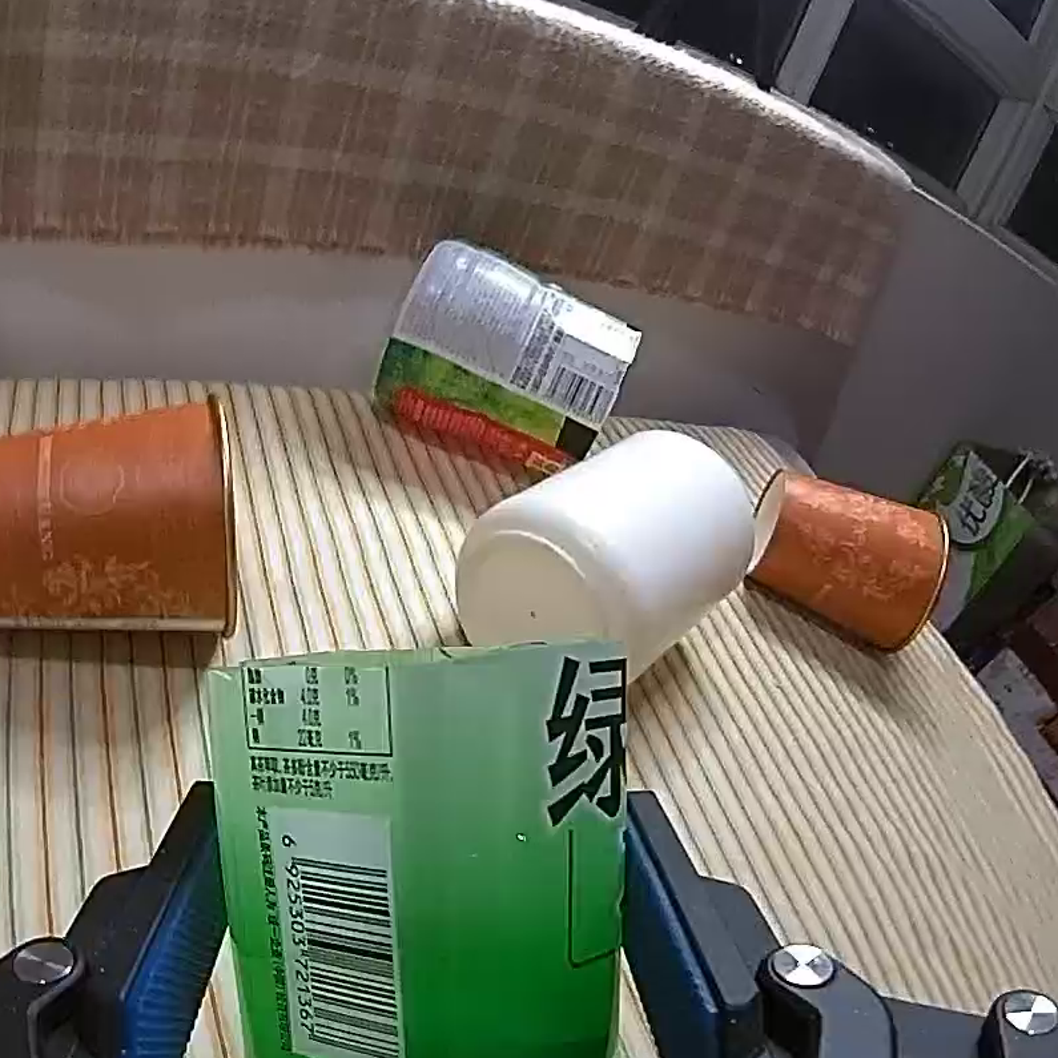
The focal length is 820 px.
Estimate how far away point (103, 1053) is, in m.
0.071
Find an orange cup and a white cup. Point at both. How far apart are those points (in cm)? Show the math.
Orange cup: pixel (107, 522), depth ≈ 20.3 cm
White cup: pixel (647, 534), depth ≈ 24.5 cm
Offset in the image plane ≈ 15.2 cm
Depth offset = 24.5 - 20.3 = 4.2 cm
Distance = √(offset in the image plane² + depth offset²) = √(15.2² + 4.2²) = 15.8 cm
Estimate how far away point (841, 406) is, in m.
0.573
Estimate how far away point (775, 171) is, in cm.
37.8
